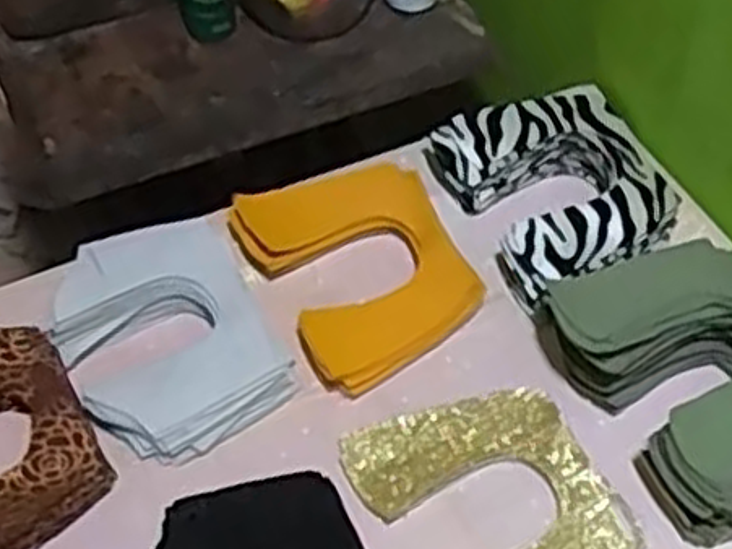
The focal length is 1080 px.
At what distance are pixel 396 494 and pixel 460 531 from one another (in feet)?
0.144

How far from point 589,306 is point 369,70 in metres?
0.343

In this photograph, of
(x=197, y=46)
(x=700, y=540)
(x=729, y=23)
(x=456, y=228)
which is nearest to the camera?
(x=700, y=540)

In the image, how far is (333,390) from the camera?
69.6 cm

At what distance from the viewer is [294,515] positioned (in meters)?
0.626

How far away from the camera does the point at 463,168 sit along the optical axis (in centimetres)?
76.7

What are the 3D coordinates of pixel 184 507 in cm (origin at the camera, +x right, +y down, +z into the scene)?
(-10.4, 13.4, 62.4)

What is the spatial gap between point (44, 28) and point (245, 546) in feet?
1.795

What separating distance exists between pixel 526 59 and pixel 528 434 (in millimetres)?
403

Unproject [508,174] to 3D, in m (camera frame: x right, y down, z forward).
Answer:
(0.104, -0.072, 0.783)

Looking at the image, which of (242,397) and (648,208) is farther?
(648,208)

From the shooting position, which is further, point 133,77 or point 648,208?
point 133,77

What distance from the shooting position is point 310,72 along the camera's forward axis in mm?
918

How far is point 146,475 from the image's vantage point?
0.679 metres

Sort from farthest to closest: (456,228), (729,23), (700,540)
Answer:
(456,228)
(729,23)
(700,540)

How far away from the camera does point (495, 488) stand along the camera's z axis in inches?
25.63

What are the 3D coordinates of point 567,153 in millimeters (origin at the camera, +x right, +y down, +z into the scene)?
(149, -89, 793)

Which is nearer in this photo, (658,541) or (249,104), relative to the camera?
(658,541)

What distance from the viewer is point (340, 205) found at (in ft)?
2.495

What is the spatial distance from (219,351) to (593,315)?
0.233m

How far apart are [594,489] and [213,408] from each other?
23.5 cm

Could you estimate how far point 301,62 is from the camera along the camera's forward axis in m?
0.922

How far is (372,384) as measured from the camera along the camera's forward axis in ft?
2.307
